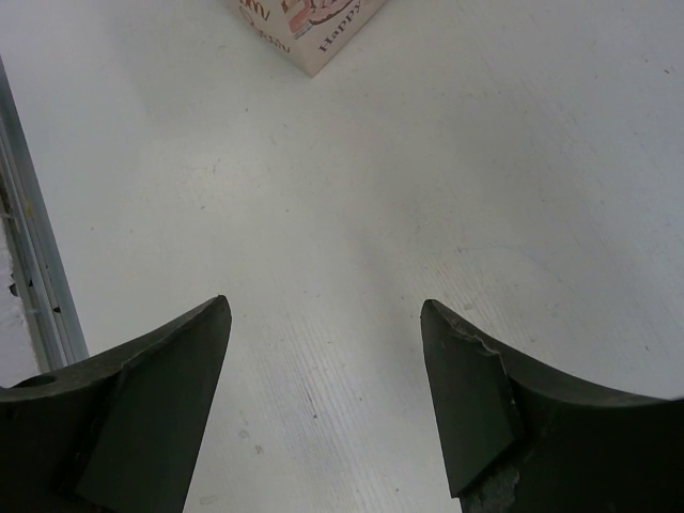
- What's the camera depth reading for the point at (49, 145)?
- About 37.9 centimeters.
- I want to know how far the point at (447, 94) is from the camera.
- I'd say 31.8 centimeters.
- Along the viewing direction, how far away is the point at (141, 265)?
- The point at (141, 265) sits about 34.1 centimeters away.
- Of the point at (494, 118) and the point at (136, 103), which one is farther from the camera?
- My answer is the point at (136, 103).
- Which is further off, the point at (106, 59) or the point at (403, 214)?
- The point at (106, 59) is the more distant one.
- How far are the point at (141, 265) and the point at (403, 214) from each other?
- Straight line: 21.5 centimeters.
